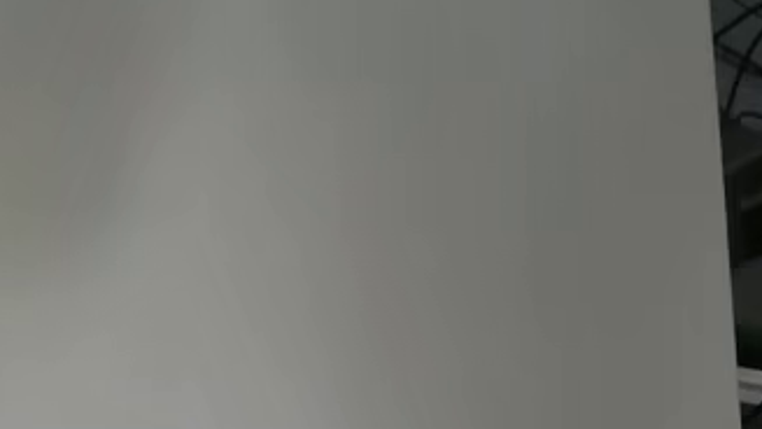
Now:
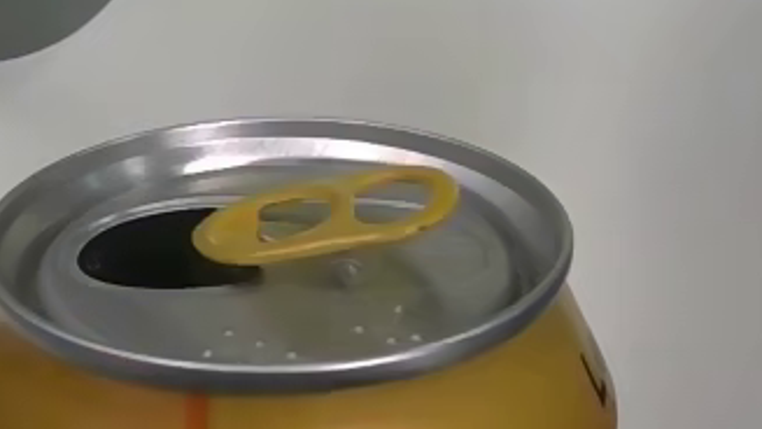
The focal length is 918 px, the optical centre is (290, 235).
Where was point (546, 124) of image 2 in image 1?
out of view
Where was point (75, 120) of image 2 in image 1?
out of view
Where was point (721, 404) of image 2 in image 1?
[453, 190]
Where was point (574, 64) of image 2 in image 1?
out of view
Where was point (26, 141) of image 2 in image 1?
out of view
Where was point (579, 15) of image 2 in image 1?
out of view
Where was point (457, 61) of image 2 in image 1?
out of view
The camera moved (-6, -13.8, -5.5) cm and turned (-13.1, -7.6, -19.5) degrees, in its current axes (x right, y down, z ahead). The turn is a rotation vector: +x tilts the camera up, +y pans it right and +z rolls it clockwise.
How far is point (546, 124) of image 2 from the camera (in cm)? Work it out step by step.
In image 1: out of view, so can't triangulate
Depth ≈ 40.8 cm
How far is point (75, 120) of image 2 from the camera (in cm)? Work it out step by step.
In image 1: out of view, so can't triangulate
Depth ≈ 39.2 cm
